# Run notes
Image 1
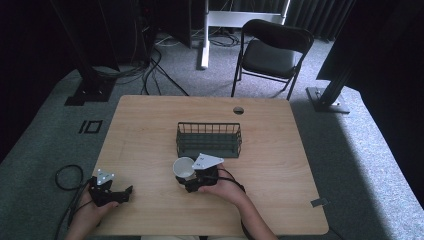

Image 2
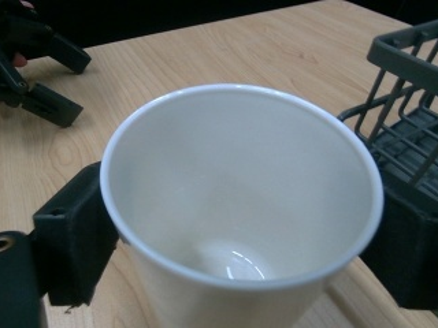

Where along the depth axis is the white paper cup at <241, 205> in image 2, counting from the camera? I'd estimate 134 millimeters.
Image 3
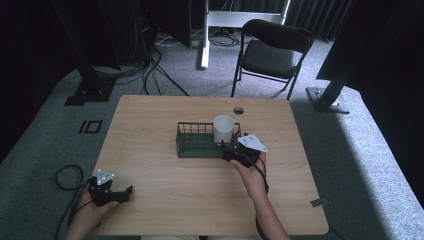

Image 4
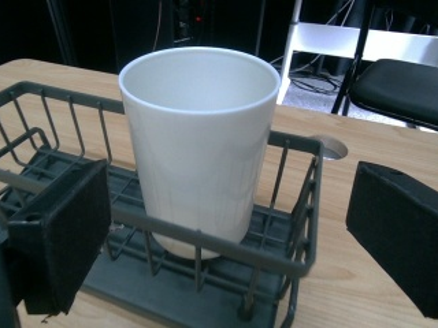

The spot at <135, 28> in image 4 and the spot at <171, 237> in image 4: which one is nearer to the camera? The spot at <171, 237> in image 4 sits closer.
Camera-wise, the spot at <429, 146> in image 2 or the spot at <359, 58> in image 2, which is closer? That's the spot at <429, 146> in image 2.
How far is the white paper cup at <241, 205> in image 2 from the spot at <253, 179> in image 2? ~18 millimeters
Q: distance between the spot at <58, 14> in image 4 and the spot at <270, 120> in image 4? About 1452 millimeters.
